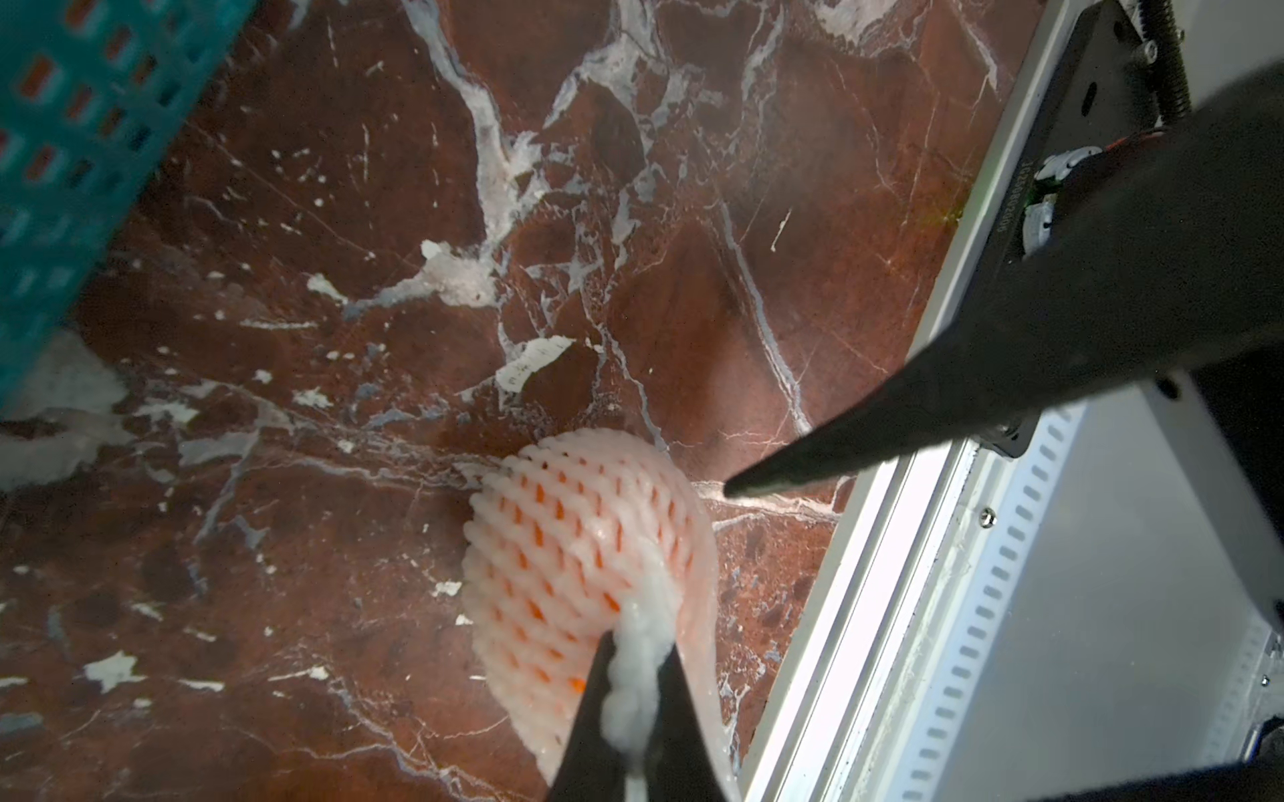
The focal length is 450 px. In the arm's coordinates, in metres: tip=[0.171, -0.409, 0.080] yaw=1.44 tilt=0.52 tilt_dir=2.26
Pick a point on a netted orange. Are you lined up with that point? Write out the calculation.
Netted orange: at (555, 550)
Spot straight below the gripper: (569, 535)
Gap right in the image: about -0.016 m
Gap up in the image: about 0.020 m, after correcting for the viewing angle (in raw pixels, the point is below the landing spot)
Image right, in the arm's axes = (cos(yaw), sin(yaw)) = (cos(1.44), sin(1.44)) = (0.130, 0.991)
Image up, in the arm's axes = (-sin(yaw), cos(yaw)) = (-0.991, 0.130)
Move = gap right * image right + gap up * image up = -0.016 * (0.130, 0.991) + 0.020 * (-0.991, 0.130) = (-0.022, -0.013) m
New position = tip + move = (0.171, -0.409) + (-0.022, -0.013) = (0.149, -0.422) m
Length of the move = sqrt((-0.022)^2 + (-0.013)^2) = 0.026 m
Lined up (within 0.02 m)? 0.026 >= 0.02, so no
